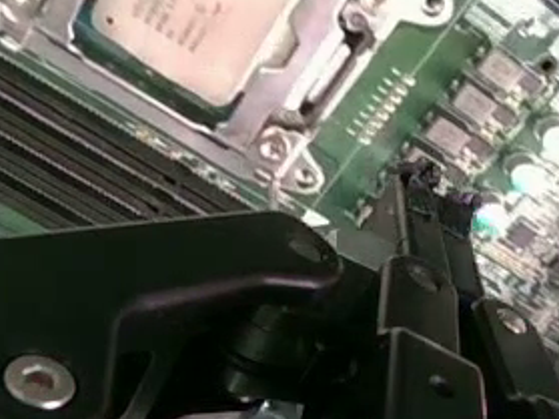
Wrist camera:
1. Which of these is closer to the viewer: the surface at column 513, row 109 or the surface at column 501, row 383? Use a full sentence.
Of the surface at column 513, row 109 and the surface at column 501, row 383, nearest the camera position is the surface at column 501, row 383.
2. At what distance from the camera does the surface at column 23, row 157 appear? Use a full sentence.
The photo places the surface at column 23, row 157 at a depth of 219 millimeters.
3. i need the depth for the surface at column 271, row 303
Use a full sentence.
The surface at column 271, row 303 sits 106 millimeters from the camera.
4. The surface at column 447, row 329 — depth? Use a full sentence.
The depth of the surface at column 447, row 329 is 111 millimeters.
5. What's the length of the vector from the surface at column 501, row 413 to the surface at column 271, row 303? Use a full sentence.
The estimated distance from the surface at column 271, row 303 to the surface at column 501, row 413 is 34 millimeters.
